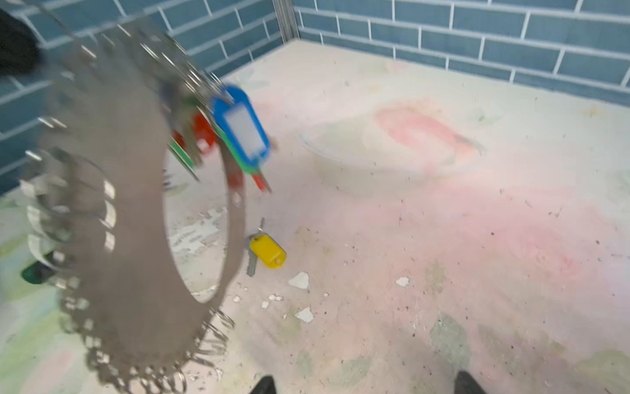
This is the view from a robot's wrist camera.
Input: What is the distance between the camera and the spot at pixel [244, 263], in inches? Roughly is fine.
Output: 13
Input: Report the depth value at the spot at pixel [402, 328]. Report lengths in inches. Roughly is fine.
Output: 9
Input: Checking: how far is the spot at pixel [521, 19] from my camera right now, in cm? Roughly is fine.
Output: 43
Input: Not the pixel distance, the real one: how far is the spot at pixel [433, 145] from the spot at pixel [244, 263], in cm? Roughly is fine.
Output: 28
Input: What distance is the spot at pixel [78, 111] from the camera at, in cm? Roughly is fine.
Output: 11
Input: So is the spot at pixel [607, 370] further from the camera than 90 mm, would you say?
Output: Yes.
